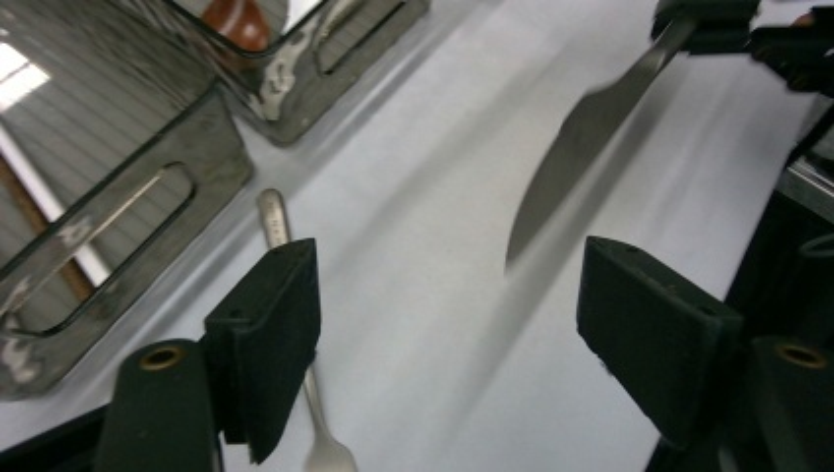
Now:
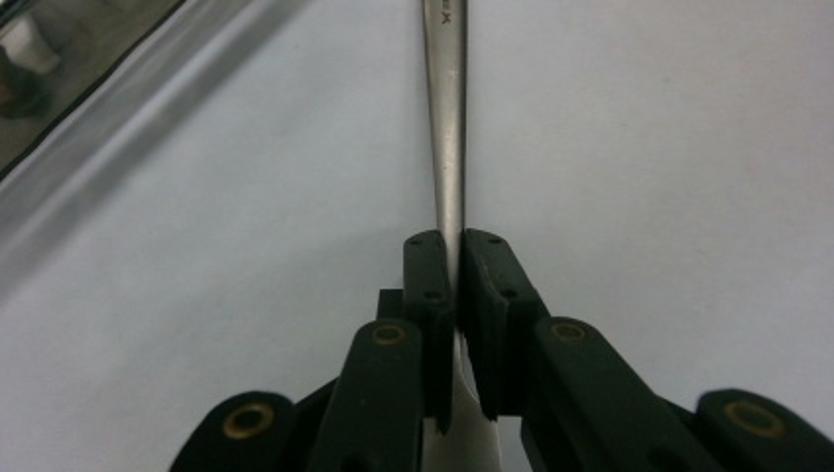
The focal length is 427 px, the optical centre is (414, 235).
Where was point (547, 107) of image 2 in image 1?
[387, 273]
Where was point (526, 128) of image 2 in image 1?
[377, 286]
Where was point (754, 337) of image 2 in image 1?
[520, 384]
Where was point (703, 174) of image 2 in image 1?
[476, 297]
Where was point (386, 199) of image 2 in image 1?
hidden
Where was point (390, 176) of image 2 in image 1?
hidden
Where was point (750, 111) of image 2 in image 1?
[496, 260]
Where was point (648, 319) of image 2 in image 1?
[458, 383]
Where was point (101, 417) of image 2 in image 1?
out of view
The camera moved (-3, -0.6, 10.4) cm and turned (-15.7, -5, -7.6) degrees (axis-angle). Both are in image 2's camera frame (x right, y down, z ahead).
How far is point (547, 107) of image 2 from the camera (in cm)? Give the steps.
Match in image 1: (387, 273)
Lens distortion: small
Without the rotation = (387, 273) rotated by (15.7, 5, 7.6) degrees = (427, 154)
Parallax in x = 427 − 547 = -120 px
Pixels from centre = 427 − 414 = 13 px
Depth = (focal length × move right − pixels from centre × move ahead) ÷ parallax = (427 × (-3) − 13 × 10.4) ÷ (-120) = (-1281 − 135.2) ÷ (-120) = -1416.2 ÷ (-120) = 11.8 cm
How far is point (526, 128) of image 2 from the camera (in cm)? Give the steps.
Match in image 1: (377, 286)
Lens distortion: small
Without the rotation = (377, 286) rotated by (15.7, 5, 7.6) degrees = (416, 166)
Parallax in x = 416 − 526 = -110 px
Pixels from centre = 416 − 414 = 2 px
Depth = (focal length × move right − pixels from centre × move ahead) ÷ parallax = (427 × (-3) − 2 × 10.4) ÷ (-110) = (-1281 − 20.8) ÷ (-110) = -1301.8 ÷ (-110) = 11.8 cm
